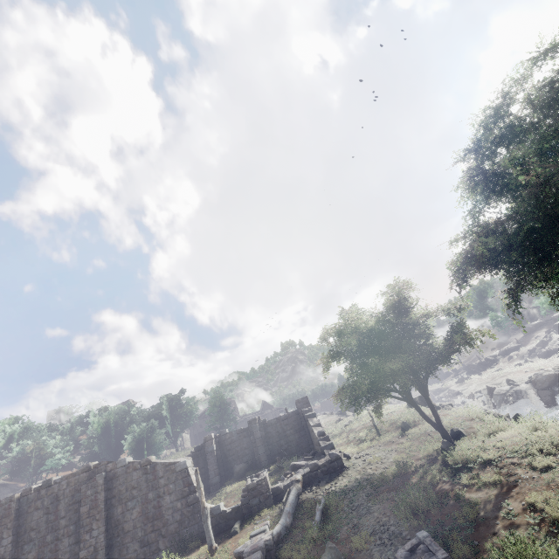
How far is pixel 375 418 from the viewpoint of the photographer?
26.3 m

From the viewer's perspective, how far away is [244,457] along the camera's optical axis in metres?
25.5

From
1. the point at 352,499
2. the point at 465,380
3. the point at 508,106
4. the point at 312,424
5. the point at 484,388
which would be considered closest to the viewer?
the point at 508,106

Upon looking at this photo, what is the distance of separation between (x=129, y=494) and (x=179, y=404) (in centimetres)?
4523

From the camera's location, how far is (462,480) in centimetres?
1089

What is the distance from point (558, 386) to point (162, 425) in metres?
65.0

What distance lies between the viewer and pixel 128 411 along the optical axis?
176 feet

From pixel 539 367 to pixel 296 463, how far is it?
52011mm

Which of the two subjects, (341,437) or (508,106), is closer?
(508,106)

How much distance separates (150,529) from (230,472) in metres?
9.96

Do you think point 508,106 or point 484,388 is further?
point 484,388

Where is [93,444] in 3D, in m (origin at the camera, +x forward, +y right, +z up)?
(52.69, -34.99, -31.04)

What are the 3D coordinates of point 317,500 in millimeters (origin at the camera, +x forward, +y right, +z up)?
(14641, 1990, -11552)

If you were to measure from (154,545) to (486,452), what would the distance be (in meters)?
17.9

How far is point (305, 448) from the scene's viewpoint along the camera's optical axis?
25.6m

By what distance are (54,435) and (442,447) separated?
104 m

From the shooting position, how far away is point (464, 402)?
52.0m

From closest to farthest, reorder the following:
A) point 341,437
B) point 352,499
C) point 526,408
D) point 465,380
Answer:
point 352,499, point 341,437, point 526,408, point 465,380

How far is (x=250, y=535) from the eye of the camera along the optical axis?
41.7 feet

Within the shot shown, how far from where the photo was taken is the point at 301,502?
1489 cm

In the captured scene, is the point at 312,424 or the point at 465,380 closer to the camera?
the point at 312,424

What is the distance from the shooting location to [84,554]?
1512cm

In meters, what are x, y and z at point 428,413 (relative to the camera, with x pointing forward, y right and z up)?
(23.41, 12.47, -11.23)
